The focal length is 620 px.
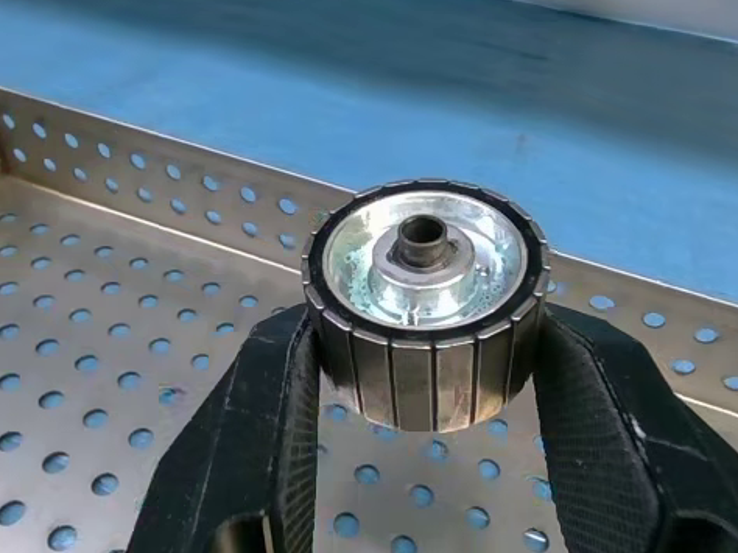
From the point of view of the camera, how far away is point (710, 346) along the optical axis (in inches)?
7.11

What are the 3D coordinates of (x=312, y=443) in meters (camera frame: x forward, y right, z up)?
(0.084, -0.008, -0.023)

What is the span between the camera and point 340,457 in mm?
162

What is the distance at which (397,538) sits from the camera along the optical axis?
0.148 m

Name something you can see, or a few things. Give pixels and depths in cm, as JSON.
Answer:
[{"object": "metal roller", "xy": [425, 301], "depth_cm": 8.7}]

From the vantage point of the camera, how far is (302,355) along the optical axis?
0.085 m

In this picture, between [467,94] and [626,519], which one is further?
[467,94]

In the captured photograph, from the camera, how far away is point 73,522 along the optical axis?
0.143m

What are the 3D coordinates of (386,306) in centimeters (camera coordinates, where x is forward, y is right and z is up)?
(8.8, 0.3, -0.4)

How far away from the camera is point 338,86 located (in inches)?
12.79

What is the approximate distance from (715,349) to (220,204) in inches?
6.45

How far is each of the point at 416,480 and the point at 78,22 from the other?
35.7 centimetres

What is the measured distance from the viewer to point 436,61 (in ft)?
1.178

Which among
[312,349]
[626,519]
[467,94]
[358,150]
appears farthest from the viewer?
[467,94]

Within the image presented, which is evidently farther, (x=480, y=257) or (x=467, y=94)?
(x=467, y=94)

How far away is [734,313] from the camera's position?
174 millimetres

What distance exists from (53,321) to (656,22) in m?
0.451
